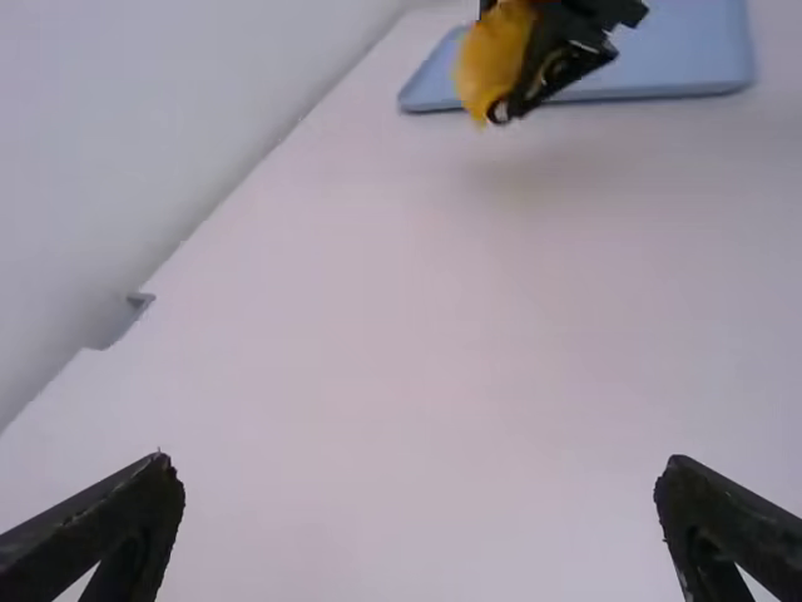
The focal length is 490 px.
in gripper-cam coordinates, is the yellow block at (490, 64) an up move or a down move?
Up
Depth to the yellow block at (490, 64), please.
Approximately 14 inches
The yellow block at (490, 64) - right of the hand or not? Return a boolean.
True
